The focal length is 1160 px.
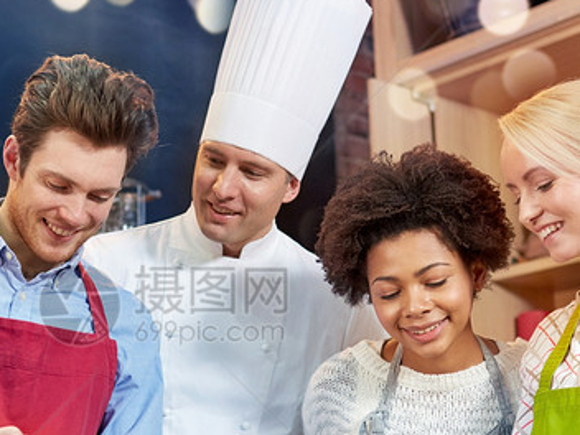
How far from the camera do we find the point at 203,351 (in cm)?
212

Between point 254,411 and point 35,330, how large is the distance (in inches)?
20.1

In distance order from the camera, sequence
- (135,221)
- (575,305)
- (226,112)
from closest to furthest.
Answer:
(575,305) → (226,112) → (135,221)

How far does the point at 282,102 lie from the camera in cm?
221

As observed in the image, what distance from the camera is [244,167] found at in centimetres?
217

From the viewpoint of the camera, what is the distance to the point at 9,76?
336 cm

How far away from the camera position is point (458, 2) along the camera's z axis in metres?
2.60

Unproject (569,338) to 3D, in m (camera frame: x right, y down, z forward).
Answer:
(0.38, 0.17, 1.61)

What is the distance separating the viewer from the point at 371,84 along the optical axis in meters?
2.74

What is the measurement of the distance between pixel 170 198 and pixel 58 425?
1.65 metres

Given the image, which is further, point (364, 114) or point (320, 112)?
point (364, 114)

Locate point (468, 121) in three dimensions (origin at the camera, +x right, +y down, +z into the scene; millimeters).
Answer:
(412, -222, 2797)

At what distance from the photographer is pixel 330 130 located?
404cm

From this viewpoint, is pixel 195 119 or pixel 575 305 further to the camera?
pixel 195 119

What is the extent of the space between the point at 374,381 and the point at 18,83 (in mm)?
1889

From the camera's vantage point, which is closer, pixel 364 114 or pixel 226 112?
pixel 226 112

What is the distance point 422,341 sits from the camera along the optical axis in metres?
1.74

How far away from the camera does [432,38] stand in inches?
108

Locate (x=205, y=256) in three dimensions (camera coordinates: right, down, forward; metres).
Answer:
(-0.16, 0.07, 2.22)

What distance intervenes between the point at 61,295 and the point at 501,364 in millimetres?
702

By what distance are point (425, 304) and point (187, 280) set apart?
24.5 inches

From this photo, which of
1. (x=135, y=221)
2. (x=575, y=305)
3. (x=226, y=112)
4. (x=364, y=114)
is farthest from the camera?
(x=364, y=114)

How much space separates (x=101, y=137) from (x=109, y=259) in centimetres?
50
